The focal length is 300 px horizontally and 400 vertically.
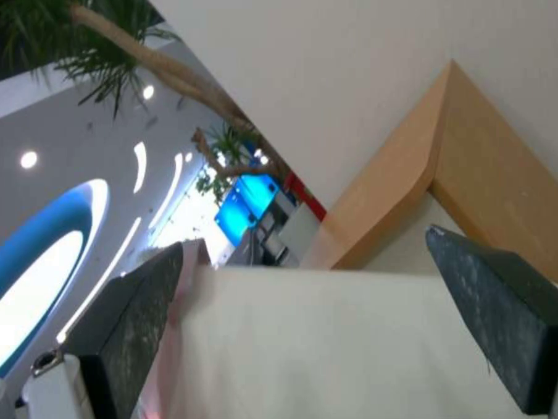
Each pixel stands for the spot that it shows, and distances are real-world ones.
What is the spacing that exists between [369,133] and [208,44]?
476mm

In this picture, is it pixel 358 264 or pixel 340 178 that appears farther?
pixel 340 178

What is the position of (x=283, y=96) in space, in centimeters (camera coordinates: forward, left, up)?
(79.0, -1.1, 22.2)

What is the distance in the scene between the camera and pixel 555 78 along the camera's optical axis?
1.721 ft

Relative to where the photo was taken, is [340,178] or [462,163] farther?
[340,178]

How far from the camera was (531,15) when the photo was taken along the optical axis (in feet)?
1.662

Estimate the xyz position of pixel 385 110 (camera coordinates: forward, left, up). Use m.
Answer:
(0.677, -0.240, 0.168)

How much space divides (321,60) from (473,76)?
311 millimetres

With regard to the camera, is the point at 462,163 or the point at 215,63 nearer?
the point at 462,163

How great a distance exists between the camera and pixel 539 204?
17.17 inches

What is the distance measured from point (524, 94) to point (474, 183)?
32.7 cm

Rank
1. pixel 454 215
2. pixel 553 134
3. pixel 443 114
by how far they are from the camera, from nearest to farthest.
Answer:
pixel 454 215 < pixel 443 114 < pixel 553 134

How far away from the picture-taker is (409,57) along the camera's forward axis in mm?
615

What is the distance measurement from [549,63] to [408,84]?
23.0cm

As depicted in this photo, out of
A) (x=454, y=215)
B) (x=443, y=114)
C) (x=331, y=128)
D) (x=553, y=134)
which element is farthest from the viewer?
(x=331, y=128)

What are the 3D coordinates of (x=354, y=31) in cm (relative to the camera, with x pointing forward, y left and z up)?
(64.6, -16.3, 28.7)

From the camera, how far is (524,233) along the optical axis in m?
0.366

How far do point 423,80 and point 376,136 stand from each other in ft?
0.442

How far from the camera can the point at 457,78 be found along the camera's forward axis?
0.514 metres

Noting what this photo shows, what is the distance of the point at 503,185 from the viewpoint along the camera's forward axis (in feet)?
1.314

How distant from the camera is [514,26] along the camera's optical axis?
52.2cm

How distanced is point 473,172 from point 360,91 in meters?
0.363

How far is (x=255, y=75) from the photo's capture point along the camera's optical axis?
0.806 meters
